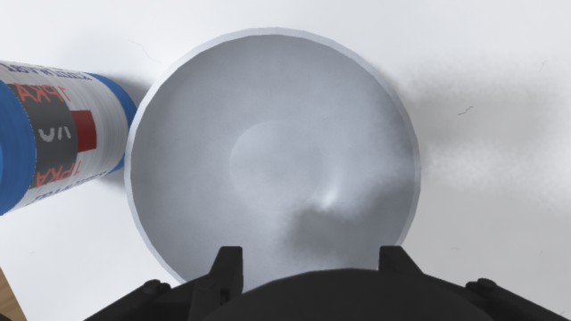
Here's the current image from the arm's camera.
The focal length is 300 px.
camera to the bowl seen at column 271, row 158 distance pls
Answer in centimeters.
Answer:
The bowl seen at column 271, row 158 sits about 18.3 centimetres away.
In this picture, how far from the camera is the spot at column 284, row 228 in centimeters?
Answer:
Maybe 19.0 centimetres.
From the camera, how far is the spot at column 456, row 199 in centimeters?
Answer:
Roughly 19.0 centimetres from the viewpoint.
Which sits closer to the camera, the spot at column 196, row 73 or the spot at column 91, row 34, in this frame?
Answer:
The spot at column 196, row 73 is closer to the camera.
Depth check: is the spot at column 329, row 180 in front of the spot at column 156, row 161 from the camera's point of view?
Answer:
No
